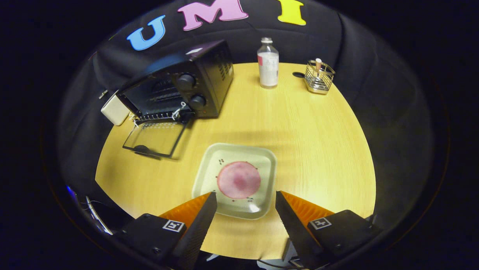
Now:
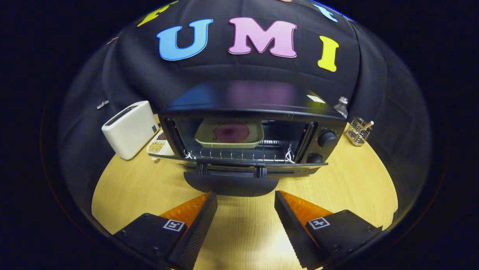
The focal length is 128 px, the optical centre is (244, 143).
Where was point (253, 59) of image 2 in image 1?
[207, 29]
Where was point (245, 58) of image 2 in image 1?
[199, 30]
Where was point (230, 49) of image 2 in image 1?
[184, 28]
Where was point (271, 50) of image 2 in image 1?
[221, 17]
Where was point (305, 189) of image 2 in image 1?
[204, 139]
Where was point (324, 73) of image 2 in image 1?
[290, 27]
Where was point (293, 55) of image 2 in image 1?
[244, 15]
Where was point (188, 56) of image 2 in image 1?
[154, 43]
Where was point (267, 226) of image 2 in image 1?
[166, 166]
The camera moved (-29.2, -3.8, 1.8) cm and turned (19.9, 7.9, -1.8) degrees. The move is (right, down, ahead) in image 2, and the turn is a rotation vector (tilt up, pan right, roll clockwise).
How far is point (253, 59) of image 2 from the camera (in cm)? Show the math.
Match in image 1: (207, 29)
Lens distortion: too large to triangulate
Depth ≈ 53.3 cm
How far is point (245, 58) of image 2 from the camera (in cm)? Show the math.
Match in image 1: (199, 30)
Lens distortion: too large to triangulate
Depth ≈ 53.0 cm
